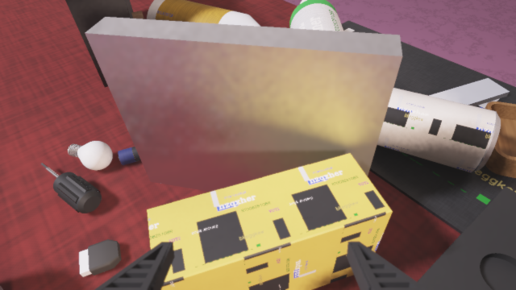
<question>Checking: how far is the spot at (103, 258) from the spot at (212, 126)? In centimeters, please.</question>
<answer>around 12 centimetres</answer>
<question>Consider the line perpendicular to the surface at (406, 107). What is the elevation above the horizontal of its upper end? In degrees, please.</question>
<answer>around 65°</answer>
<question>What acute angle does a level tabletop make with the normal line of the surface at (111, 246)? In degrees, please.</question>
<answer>around 76°</answer>
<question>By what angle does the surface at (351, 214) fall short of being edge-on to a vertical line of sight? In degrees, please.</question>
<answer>around 90°</answer>
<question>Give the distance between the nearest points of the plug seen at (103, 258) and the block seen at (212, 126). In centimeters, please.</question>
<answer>around 6 centimetres</answer>
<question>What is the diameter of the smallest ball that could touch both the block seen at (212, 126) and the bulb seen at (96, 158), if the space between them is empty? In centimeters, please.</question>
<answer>around 4 centimetres</answer>
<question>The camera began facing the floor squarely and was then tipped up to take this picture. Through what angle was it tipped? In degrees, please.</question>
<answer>around 45°</answer>
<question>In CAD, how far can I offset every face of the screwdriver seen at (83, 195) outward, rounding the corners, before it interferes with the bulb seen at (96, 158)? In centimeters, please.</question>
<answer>around 1 centimetre</answer>
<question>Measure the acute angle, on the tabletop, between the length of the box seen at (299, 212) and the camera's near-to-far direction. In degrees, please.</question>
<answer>around 75°</answer>
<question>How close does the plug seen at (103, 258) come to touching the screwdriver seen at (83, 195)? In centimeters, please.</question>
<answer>around 3 centimetres</answer>
